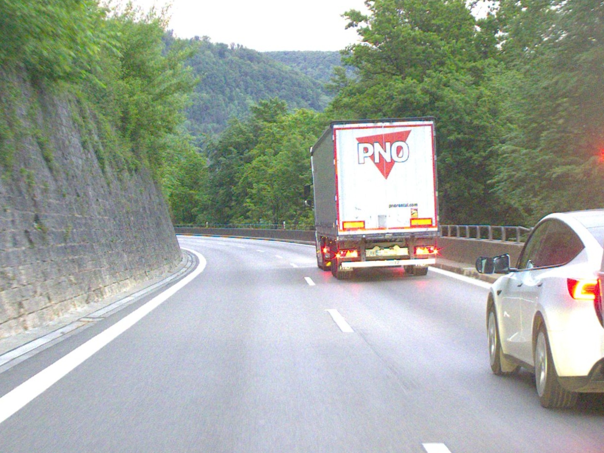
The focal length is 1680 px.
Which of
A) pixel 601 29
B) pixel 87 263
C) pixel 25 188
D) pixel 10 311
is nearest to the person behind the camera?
pixel 10 311

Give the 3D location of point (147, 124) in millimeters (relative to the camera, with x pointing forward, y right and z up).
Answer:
(54994, -5053, 3299)

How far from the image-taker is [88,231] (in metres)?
34.4

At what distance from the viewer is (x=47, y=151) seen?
103 ft

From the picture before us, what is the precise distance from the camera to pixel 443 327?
24.1 metres

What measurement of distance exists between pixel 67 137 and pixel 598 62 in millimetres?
32232

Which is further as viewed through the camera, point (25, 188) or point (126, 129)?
point (126, 129)

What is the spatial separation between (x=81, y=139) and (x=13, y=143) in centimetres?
1118

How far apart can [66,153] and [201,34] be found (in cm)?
2786

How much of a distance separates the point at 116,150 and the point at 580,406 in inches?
1310

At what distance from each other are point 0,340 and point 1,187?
4.28 meters

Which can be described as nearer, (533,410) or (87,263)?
(533,410)

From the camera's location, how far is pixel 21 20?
26.4 metres

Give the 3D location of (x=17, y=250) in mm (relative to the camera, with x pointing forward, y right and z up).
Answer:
(24765, -4212, -345)

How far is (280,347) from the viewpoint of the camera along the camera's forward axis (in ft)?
68.7

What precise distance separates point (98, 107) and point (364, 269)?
26.7 ft

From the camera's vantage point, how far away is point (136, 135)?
54449mm

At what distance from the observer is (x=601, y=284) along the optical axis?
40.4 feet

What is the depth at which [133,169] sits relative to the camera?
162 ft

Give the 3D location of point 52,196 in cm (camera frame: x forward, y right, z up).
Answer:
(3012, -450, 53)

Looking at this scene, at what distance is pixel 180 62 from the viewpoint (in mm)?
59563

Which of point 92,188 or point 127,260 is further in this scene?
point 127,260

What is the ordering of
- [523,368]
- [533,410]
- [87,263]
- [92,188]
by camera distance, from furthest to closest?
[92,188] → [87,263] → [523,368] → [533,410]
